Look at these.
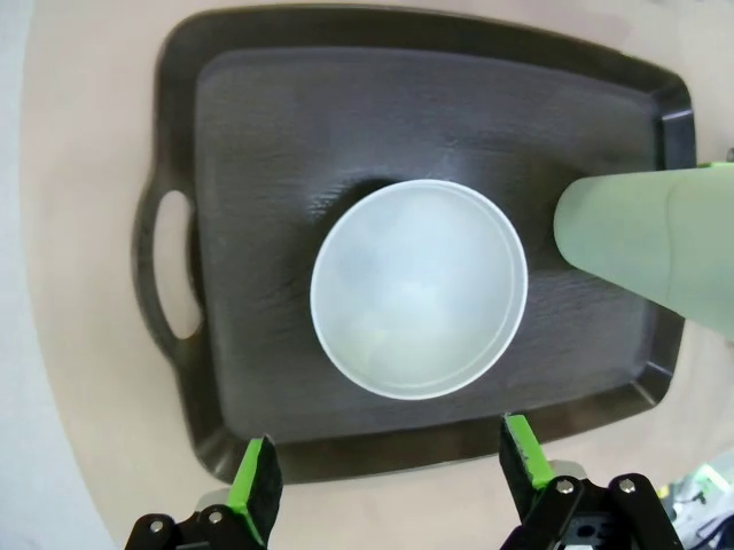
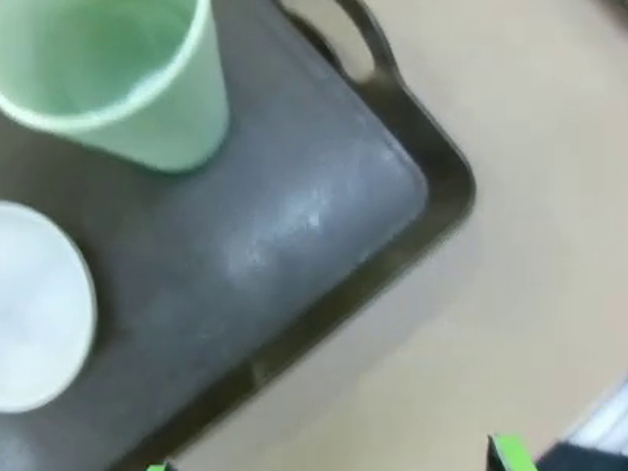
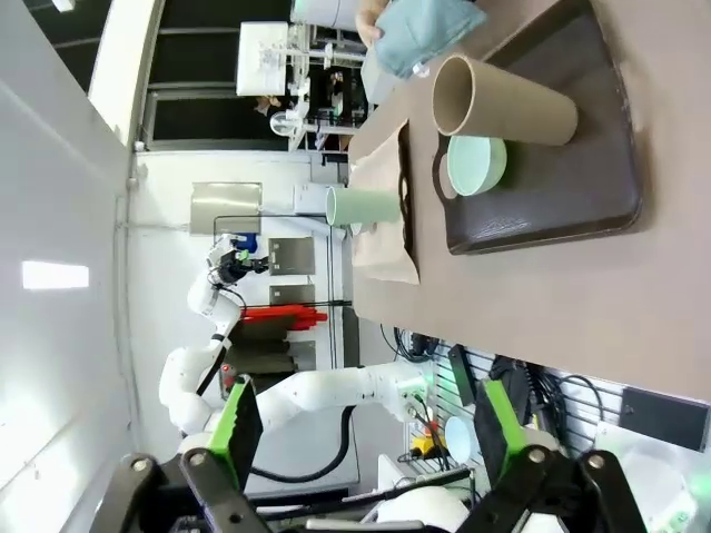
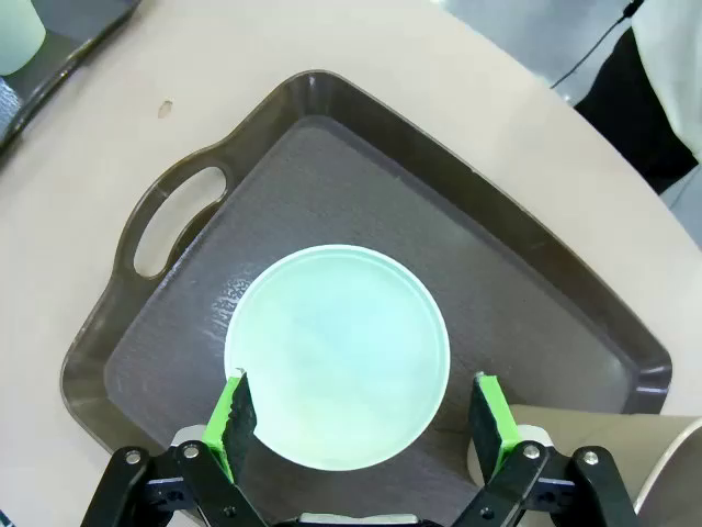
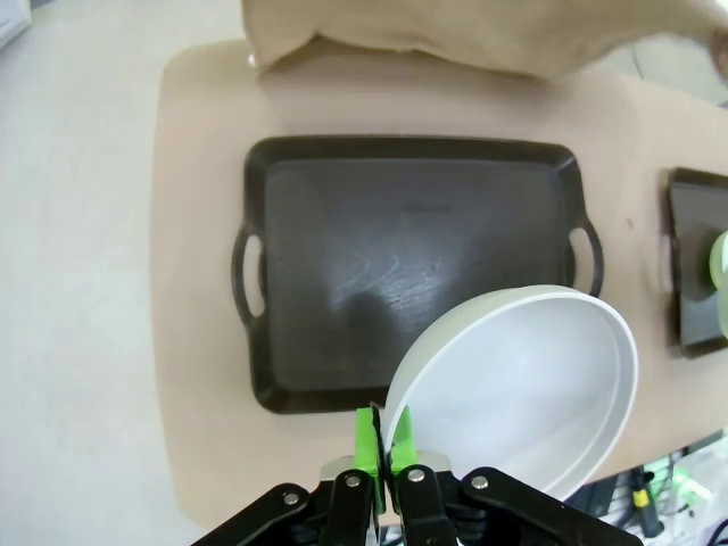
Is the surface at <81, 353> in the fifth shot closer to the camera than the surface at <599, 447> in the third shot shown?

no

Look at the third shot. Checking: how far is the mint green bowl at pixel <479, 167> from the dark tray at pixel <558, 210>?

13.3 centimeters

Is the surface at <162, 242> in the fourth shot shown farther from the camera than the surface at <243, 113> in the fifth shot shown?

no

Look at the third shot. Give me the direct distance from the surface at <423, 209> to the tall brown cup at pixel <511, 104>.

45.4 centimeters

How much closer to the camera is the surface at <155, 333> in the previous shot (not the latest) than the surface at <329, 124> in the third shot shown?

309.2 centimeters

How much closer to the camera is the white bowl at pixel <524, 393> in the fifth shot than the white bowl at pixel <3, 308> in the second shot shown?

12.7 centimeters

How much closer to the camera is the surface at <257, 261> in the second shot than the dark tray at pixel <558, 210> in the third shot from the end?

11.7 centimeters

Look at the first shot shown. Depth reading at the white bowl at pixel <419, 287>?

25.9 centimeters

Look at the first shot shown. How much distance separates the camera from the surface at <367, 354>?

25.8 centimeters

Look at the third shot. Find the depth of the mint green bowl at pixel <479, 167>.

53.4 centimeters

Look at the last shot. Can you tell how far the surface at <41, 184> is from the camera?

98.2 centimeters

